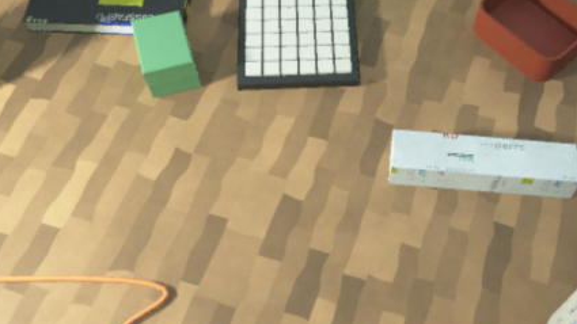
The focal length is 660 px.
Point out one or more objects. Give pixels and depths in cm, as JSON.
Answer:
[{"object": "box", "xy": [484, 164], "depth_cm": 60.7}, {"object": "block", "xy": [164, 54], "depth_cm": 68.4}]

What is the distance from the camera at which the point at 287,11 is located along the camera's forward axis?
74.1 centimetres

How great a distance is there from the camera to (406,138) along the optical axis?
627mm

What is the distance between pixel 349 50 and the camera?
708 mm

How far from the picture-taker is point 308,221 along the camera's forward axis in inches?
24.85

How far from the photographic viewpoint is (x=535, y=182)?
0.603m

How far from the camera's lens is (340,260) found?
609mm

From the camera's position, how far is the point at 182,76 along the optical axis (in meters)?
0.695

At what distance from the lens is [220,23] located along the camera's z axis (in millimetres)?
759
